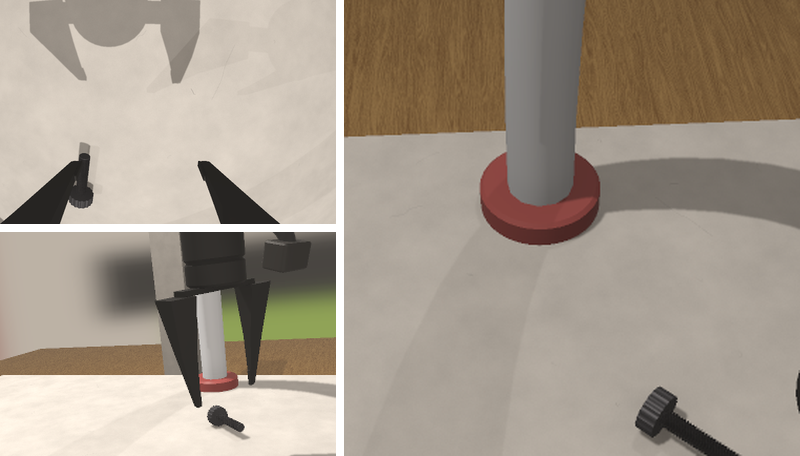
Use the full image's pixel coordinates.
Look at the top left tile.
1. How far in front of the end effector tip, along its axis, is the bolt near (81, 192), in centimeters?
7.1 cm
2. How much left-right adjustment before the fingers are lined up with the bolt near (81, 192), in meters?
0.065 m to the left
